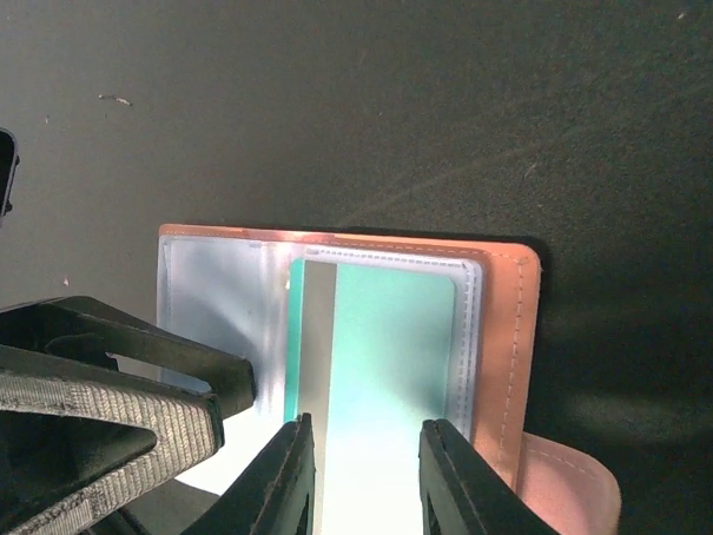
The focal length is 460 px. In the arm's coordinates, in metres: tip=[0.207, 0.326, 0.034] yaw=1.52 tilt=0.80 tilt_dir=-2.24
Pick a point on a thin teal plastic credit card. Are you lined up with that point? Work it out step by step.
Thin teal plastic credit card: pixel (388, 355)
Going straight down, the gripper lands at: (426, 418)
Error right in the picture: about -0.011 m
Error up in the picture: about 0.014 m
Picture right, in the arm's axes = (cos(yaw), sin(yaw)) = (cos(1.52), sin(1.52)) = (0.051, 0.999)
Picture up, in the arm's axes = (-sin(yaw), cos(yaw)) = (-0.999, 0.051)
Move = error right * picture right + error up * picture up = -0.011 * (0.051, 0.999) + 0.014 * (-0.999, 0.051) = (-0.015, -0.010) m
Goal = tip + move = (0.207, 0.326) + (-0.015, -0.010) = (0.192, 0.316) m
Distance to move = sqrt((-0.015)^2 + (-0.010)^2) = 0.018 m
Lined up (within 0.02 m)? 0.018 < 0.02, so yes
